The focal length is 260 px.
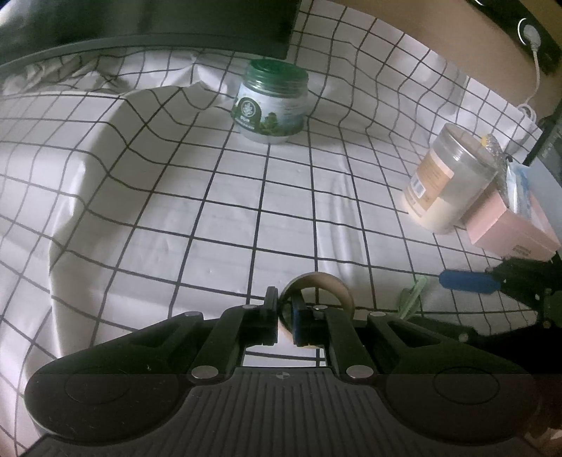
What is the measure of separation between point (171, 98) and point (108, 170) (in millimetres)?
133

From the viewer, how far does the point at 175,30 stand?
219 millimetres

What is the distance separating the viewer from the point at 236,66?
12.49 inches

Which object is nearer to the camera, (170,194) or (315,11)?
(170,194)

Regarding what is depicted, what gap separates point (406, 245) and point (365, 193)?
0.234 ft

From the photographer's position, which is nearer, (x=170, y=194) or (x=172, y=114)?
(x=170, y=194)

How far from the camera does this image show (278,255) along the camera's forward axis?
0.20 m

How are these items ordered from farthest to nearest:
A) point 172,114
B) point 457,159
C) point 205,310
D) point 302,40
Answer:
point 302,40 > point 172,114 > point 457,159 > point 205,310

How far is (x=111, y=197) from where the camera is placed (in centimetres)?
18.5

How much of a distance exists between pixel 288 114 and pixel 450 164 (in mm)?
169

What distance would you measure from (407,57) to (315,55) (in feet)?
0.49

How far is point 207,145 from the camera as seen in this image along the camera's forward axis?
26.0 centimetres

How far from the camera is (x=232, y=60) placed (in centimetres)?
31.7

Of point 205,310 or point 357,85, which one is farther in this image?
point 357,85

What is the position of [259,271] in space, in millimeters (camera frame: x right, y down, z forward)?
(-16, 28, 183)

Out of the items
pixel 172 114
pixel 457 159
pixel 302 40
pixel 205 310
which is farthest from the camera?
pixel 302 40

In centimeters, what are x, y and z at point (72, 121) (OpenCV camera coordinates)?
(-20.7, -10.9, 18.0)

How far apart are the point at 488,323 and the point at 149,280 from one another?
310mm

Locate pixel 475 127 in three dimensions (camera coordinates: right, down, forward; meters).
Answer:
(0.380, -0.207, 0.386)

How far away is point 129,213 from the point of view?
0.18 meters

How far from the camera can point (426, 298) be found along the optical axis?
20.0cm

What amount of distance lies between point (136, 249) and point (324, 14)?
385 millimetres

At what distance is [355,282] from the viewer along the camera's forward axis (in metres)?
0.20
